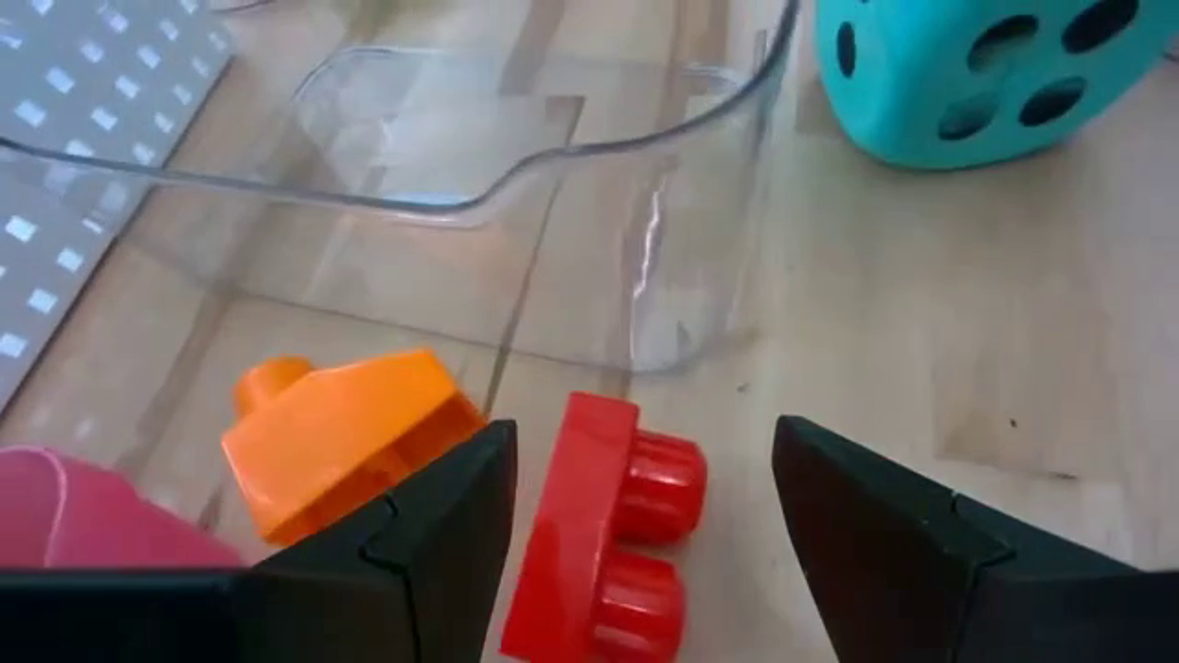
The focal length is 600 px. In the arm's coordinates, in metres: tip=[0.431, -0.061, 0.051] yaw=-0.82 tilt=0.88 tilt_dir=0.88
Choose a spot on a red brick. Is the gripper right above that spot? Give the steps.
Red brick: at (599, 525)
Spot straight below the gripper: (663, 500)
Gap right in the picture ≈ -0.015 m
Gap up in the picture ≈ -0.007 m
Picture right, in the arm's axes = (cos(yaw), sin(yaw)) = (cos(-0.82), sin(-0.82)) = (0.682, -0.731)
Picture up, in the arm's axes = (-sin(yaw), cos(yaw)) = (0.731, 0.682)
Move = gap right * picture right + gap up * picture up = -0.015 * (0.682, -0.731) + (-0.007) * (0.731, 0.682) = (-0.015, 0.006) m
Goal = tip + move = (0.431, -0.061) + (-0.015, 0.006) = (0.416, -0.055) m
Distance to move = sqrt((-0.015)^2 + 0.006^2) = 0.016 m
Lined up (within 0.02 m)? 0.016 < 0.02, so yes
